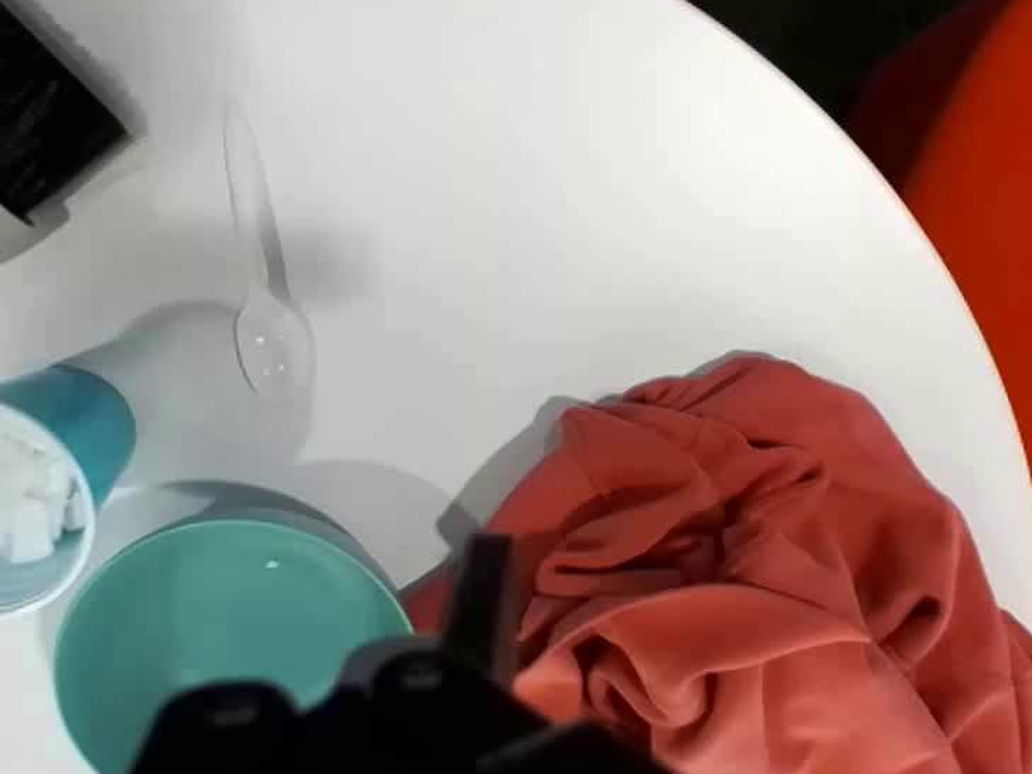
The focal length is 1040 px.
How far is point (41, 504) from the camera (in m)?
0.451
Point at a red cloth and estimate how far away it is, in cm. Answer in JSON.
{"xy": [762, 621], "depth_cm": 47.8}
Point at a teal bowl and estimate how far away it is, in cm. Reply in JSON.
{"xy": [245, 597], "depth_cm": 55.6}
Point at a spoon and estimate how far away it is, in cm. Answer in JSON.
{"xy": [278, 353], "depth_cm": 52.2}
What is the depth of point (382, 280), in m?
0.518
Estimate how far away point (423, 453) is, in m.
0.548
